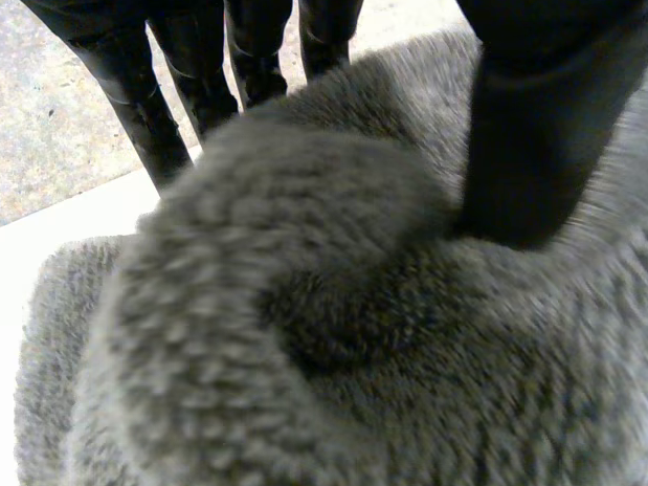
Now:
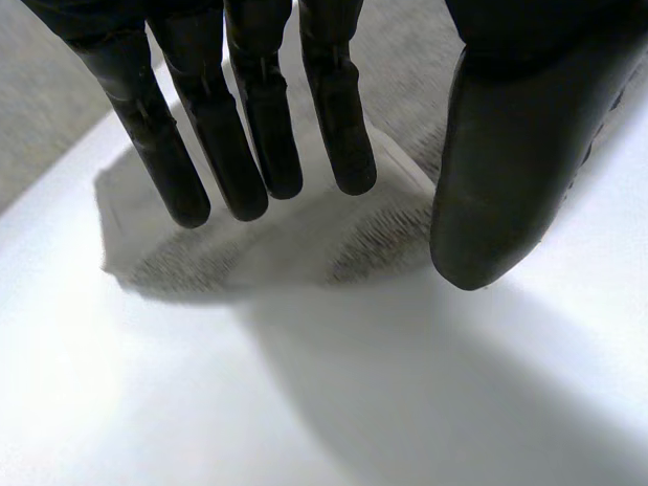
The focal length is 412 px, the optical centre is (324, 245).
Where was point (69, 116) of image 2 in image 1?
[14, 192]
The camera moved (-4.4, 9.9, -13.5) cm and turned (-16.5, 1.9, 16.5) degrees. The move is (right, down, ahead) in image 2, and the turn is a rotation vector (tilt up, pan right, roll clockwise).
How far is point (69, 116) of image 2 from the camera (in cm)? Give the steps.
Match in image 1: (14, 192)
Lens distortion: small
Corrected for the turn = (14, 192) rotated by (16.5, -1.9, -16.5) degrees = (-44, 165)
Parallax in x = -44 - 69 = -113 px
Pixels from centre = -44 - 324 = -368 px
Depth = (focal length * move right - pixels from centre * move ahead) / parallax = (412 * (-4.4) - (-368) * (-13.5)) / (-113) = (-1812.8 - 4968) / (-113) = -6780.8 / (-113) = 60.0 cm
